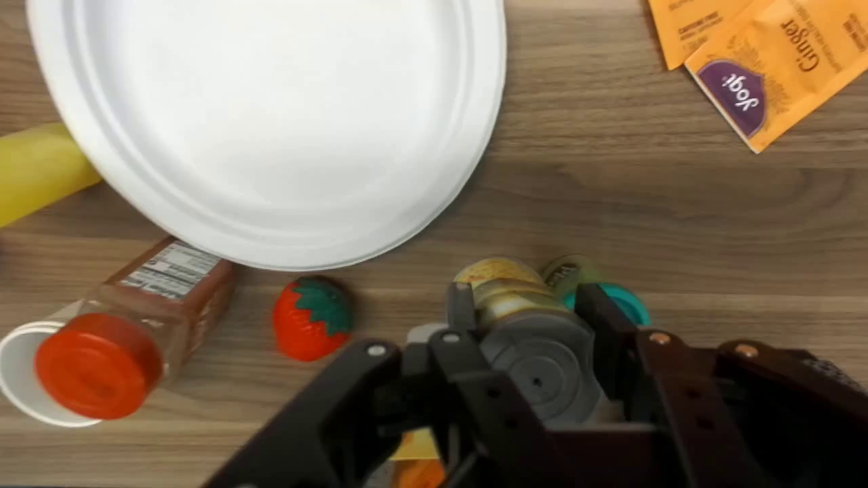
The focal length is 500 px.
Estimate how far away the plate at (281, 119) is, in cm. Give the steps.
Real span ≈ 20.5 cm
Opposite edges: (74, 135), (489, 135)
Span in the image = 489 − 74 = 415 px
Distance from the camera = focal length × real span / span in the image = 500 × 20.5 / 415 = 24.7 cm
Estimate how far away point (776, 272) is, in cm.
28.9
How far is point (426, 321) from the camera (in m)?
0.308
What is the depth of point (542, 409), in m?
0.148
